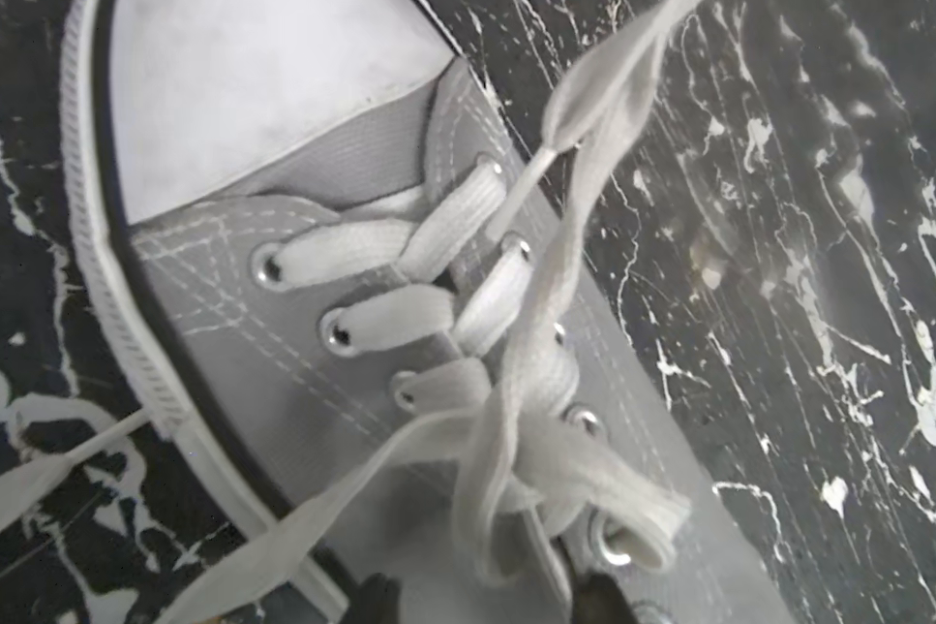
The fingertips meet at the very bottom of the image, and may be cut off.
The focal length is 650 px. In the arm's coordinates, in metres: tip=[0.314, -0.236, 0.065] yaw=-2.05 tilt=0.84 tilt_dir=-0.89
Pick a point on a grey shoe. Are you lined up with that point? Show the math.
Grey shoe: pixel (279, 107)
Spot straight below the gripper: (438, 576)
Gap right in the picture ≈ -0.036 m
Gap up in the picture ≈ 0.075 m
Picture right, in the arm's axes = (cos(yaw), sin(yaw)) = (cos(-2.05), sin(-2.05)) = (-0.461, -0.887)
Picture up, in the arm's axes = (-sin(yaw), cos(yaw)) = (0.887, -0.461)
Move = gap right × picture right + gap up × picture up = -0.036 × (-0.461, -0.887) + 0.075 × (0.887, -0.461) = (0.083, -0.003) m
Target = tip + move = (0.314, -0.236) + (0.083, -0.003) = (0.397, -0.239) m
Distance to move = √(0.083² + (-0.003)²) = 0.083 m
Lined up (within 0.02 m)? 0.083 ≥ 0.02, so no
